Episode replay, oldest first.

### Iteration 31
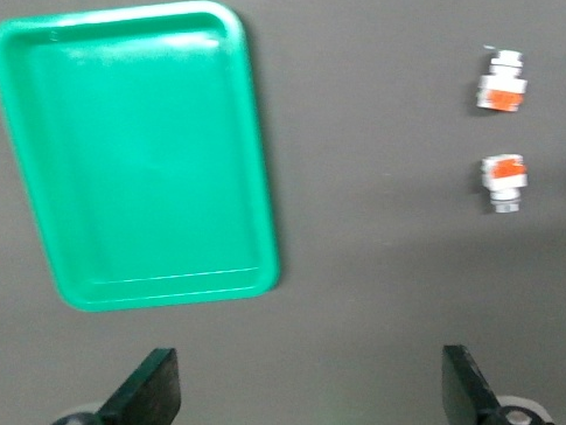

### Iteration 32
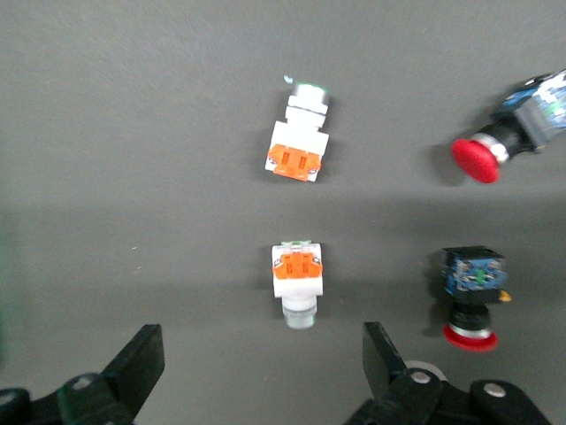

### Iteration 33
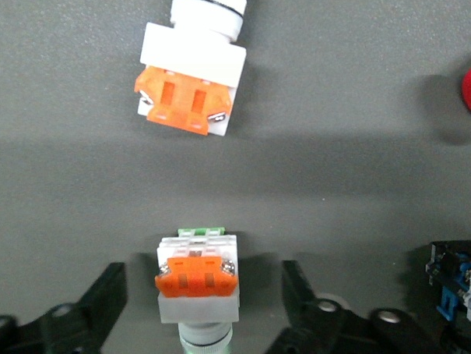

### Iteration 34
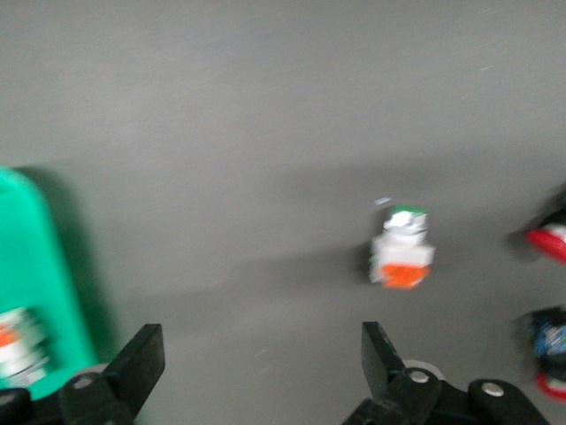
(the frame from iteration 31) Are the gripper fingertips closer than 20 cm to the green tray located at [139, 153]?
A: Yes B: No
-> B
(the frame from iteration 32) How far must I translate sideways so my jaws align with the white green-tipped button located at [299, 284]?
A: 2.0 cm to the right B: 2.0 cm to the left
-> A
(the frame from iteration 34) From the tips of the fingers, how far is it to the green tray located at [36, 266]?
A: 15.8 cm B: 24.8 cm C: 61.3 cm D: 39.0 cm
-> B
